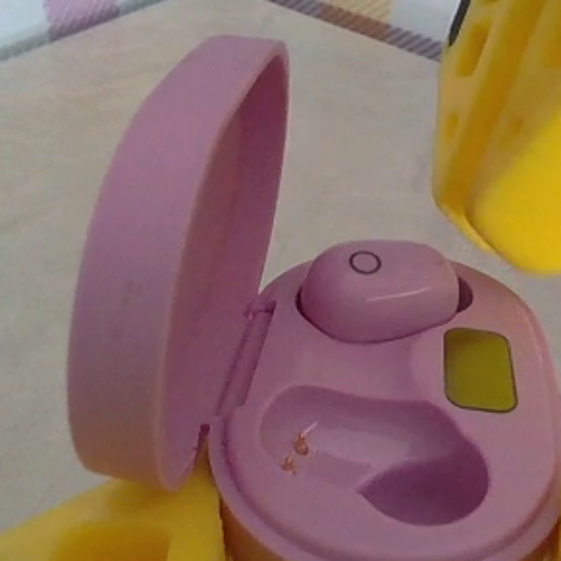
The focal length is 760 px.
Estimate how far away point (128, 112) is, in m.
0.595
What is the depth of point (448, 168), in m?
0.114
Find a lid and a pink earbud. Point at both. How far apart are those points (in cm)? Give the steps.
Lid: at (176, 247), depth ≈ 5.8 cm
Pink earbud: at (369, 292), depth ≈ 9.5 cm
Gap in the image plane ≈ 1.6 cm
Depth gap = 9.5 − 5.8 = 3.7 cm
Distance = √(gap in the image plane² + depth gap²) = √(1.6² + 3.7²) = 4.0 cm
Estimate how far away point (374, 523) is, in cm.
6.9
